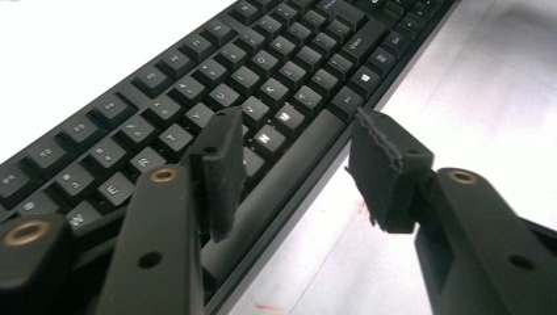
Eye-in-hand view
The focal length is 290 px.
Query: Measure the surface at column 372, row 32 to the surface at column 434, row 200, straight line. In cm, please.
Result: 16.9 cm
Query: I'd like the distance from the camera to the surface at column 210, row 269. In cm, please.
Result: 12.7 cm
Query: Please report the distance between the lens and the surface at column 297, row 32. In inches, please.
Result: 7.7 in
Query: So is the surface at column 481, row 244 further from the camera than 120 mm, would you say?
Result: no
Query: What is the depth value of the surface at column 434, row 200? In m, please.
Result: 0.076 m
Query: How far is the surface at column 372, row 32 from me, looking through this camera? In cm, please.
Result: 20.7 cm
